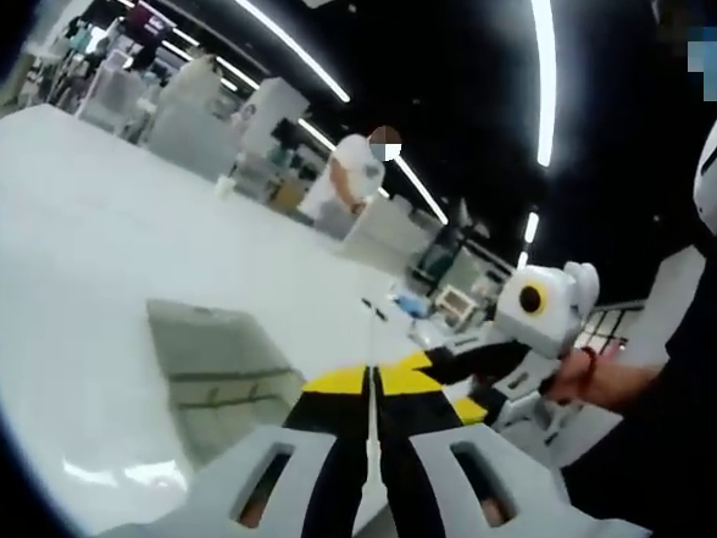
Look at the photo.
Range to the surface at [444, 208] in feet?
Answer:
About 18.7 ft
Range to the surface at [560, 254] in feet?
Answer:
About 14.0 ft
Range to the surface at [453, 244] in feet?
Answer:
About 7.4 ft
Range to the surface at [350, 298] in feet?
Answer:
About 2.6 ft
